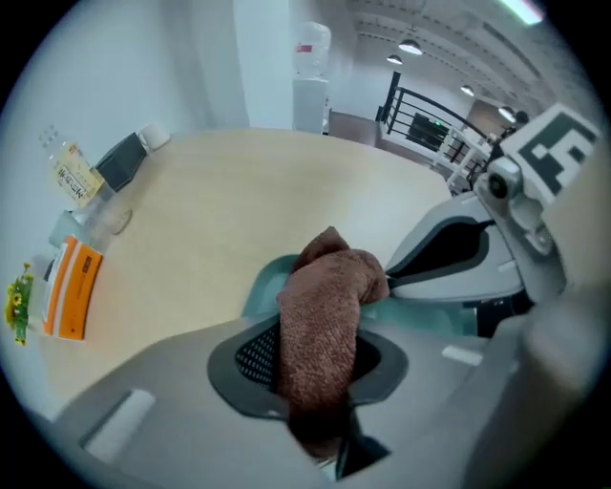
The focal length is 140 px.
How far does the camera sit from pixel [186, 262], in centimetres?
13.1 centimetres

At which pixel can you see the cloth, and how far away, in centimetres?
[328, 277], 9.6 centimetres

